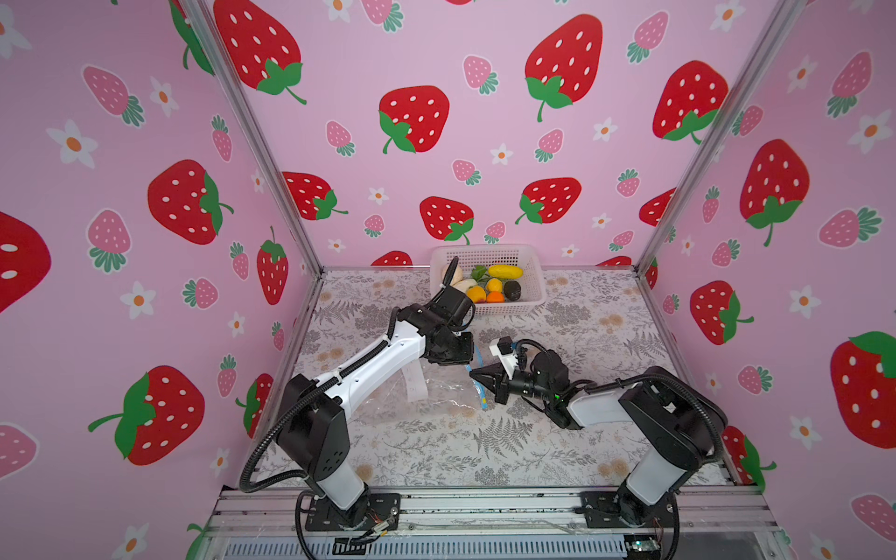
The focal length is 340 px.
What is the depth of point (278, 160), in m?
0.96
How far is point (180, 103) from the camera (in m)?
0.67
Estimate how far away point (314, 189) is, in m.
1.03
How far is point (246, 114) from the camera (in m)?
0.83
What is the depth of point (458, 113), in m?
0.88
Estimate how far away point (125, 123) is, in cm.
56.3
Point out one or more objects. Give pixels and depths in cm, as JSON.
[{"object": "yellow toy lemon", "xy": [494, 285], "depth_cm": 113.3}, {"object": "orange toy tangerine", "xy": [494, 296], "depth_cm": 111.0}, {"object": "aluminium front rail frame", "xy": [730, 522], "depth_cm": 74.2}, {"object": "yellow toy banana", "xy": [501, 271], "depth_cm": 116.8}]
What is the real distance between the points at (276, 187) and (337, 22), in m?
0.46
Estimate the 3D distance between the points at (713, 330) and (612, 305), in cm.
28.8
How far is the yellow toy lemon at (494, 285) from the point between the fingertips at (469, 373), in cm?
38.7
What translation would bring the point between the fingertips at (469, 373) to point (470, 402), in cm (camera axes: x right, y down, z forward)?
0.2, 7.5, 0.7
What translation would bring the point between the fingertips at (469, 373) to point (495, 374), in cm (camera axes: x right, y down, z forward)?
5.9, -0.8, -5.3
